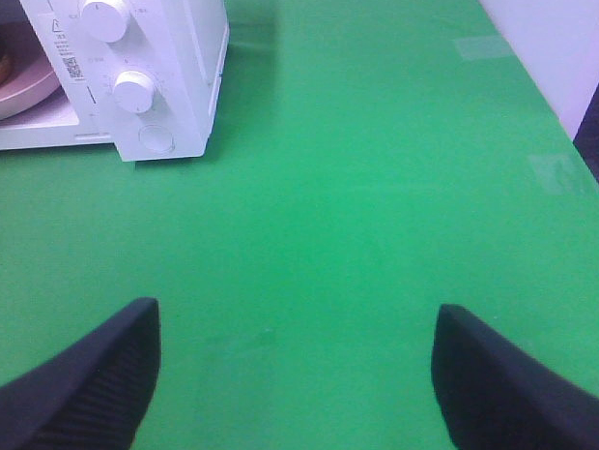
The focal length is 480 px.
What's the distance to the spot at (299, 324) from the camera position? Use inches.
15.4 in.

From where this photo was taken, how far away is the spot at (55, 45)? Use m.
0.419 m.

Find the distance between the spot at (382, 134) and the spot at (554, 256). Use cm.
21.8 cm.

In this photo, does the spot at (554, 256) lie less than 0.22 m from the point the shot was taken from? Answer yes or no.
No.

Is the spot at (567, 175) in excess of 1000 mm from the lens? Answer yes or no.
No.

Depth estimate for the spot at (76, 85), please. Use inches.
17.8 in.

